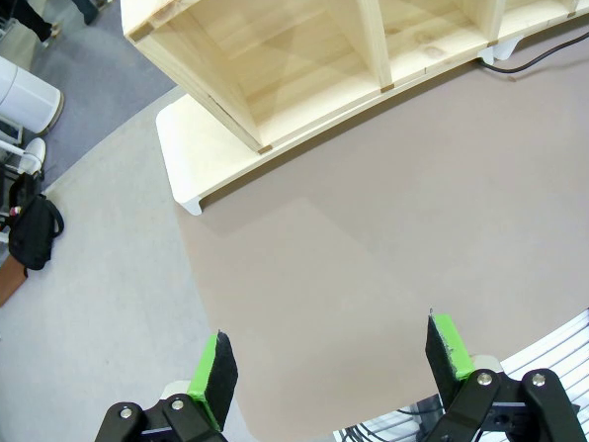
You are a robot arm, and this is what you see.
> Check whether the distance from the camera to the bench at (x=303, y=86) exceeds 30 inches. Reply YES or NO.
NO
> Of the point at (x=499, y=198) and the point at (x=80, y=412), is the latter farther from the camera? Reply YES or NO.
YES
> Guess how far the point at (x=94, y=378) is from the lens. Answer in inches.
around 61 inches
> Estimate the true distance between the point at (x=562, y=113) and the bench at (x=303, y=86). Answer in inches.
around 16 inches
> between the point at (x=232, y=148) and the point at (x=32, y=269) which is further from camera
the point at (x=32, y=269)
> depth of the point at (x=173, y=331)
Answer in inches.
around 57 inches
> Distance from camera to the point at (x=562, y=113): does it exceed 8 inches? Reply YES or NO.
YES
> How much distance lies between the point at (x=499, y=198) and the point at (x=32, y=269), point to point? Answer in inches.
around 90 inches
